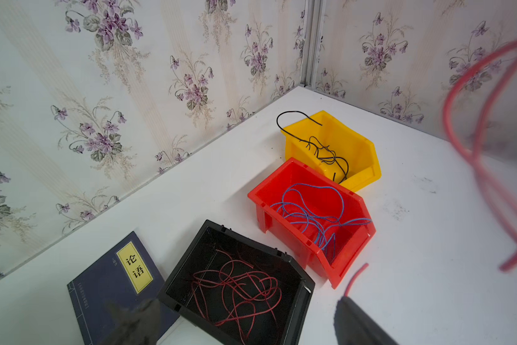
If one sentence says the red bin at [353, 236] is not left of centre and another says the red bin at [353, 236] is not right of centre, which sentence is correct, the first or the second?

the first

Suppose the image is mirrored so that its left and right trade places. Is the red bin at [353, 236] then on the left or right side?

left

